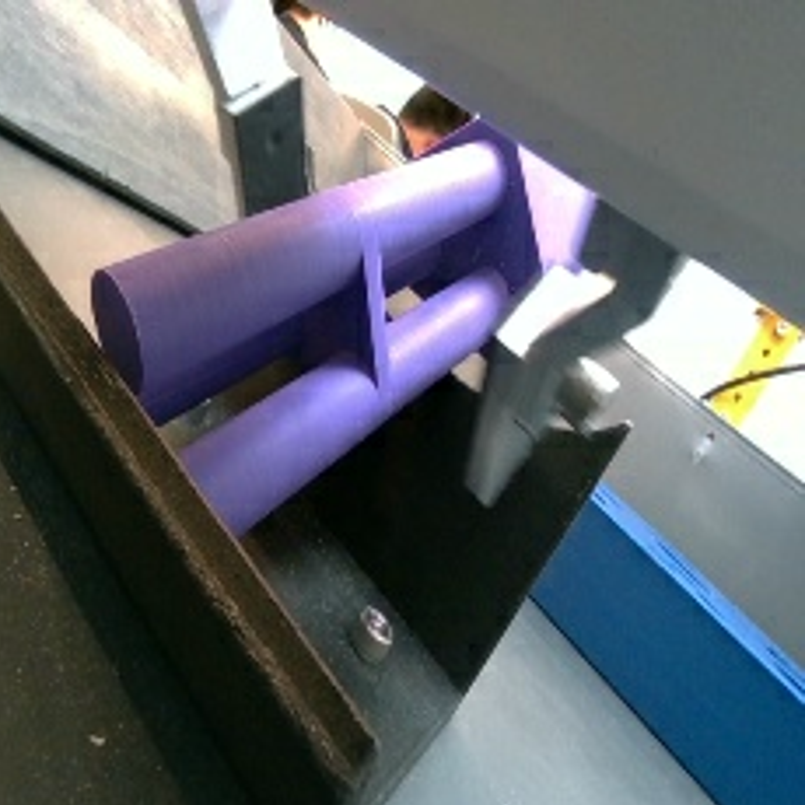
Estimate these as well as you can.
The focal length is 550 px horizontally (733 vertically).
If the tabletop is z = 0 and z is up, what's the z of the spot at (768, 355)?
21.0 centimeters.
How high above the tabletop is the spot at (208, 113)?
5.8 centimeters.
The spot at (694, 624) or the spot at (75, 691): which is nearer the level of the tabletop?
The spot at (75, 691).
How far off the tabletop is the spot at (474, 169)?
9.2 centimeters.
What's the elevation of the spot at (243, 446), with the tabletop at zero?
3.2 centimeters.
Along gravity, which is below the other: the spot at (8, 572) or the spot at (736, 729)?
The spot at (8, 572).
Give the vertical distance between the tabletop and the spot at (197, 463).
2.8 centimeters.
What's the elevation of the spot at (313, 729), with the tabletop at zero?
3.5 centimeters.
